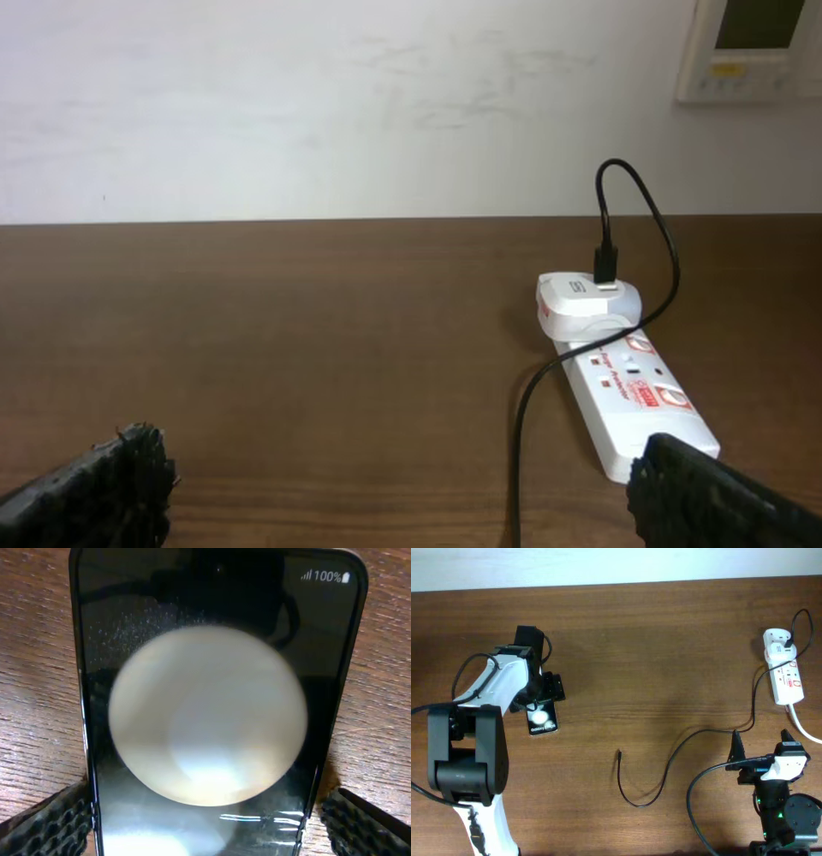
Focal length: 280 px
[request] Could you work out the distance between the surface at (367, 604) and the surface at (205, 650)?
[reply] 46 mm
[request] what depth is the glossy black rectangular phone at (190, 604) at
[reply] 73 mm
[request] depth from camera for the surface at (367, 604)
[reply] 74 mm
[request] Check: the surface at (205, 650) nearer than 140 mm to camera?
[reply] yes
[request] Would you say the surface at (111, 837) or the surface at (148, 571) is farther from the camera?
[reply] the surface at (111, 837)
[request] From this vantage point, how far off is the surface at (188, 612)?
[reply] 74 mm
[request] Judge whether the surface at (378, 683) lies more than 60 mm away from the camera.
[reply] yes
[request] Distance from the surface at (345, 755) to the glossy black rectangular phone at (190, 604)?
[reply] 68 mm
